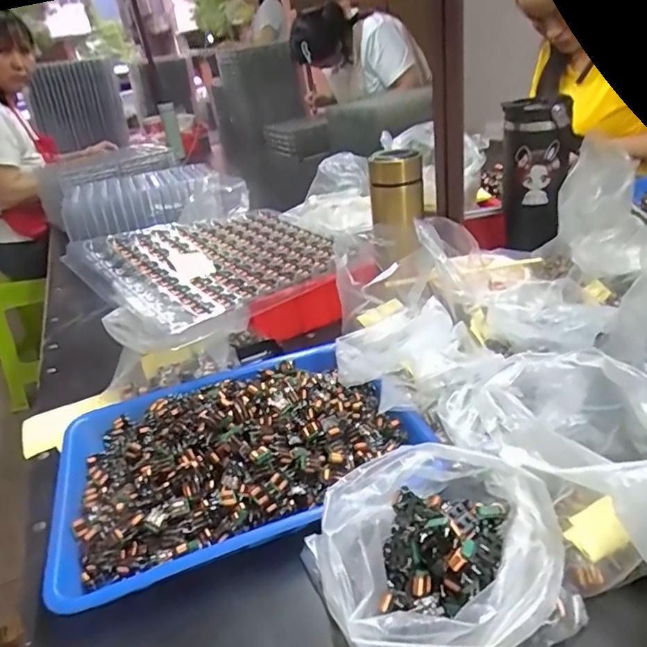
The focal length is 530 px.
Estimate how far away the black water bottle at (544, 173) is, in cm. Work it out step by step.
Opposite edges: (535, 97), (537, 248)
Physical span ≈ 21.8 cm
Apparent span = sqrt((537 - 535)^2 + (248 - 97)^2) = 151 px
Distance from the camera = focal length * physical span / apparent span = 530 * 21.8 / 151 = 76.5 cm
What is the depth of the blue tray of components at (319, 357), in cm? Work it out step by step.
Opposite edges: (42, 590), (436, 438)
Physical span ≈ 40.1 cm
Apparent span = sqrt((436 - 42)^2 + (590 - 438)^2) = 422 px
Distance from the camera = focal length * physical span / apparent span = 530 * 40.1 / 422 = 50.4 cm
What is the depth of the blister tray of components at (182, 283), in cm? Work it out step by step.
Opposite edges: (93, 290), (333, 240)
Physical span ≈ 33.2 cm
Apparent span = sqrt((333 - 93)^2 + (290 - 240)^2) = 245 px
Distance from the camera = focal length * physical span / apparent span = 530 * 33.2 / 245 = 71.8 cm
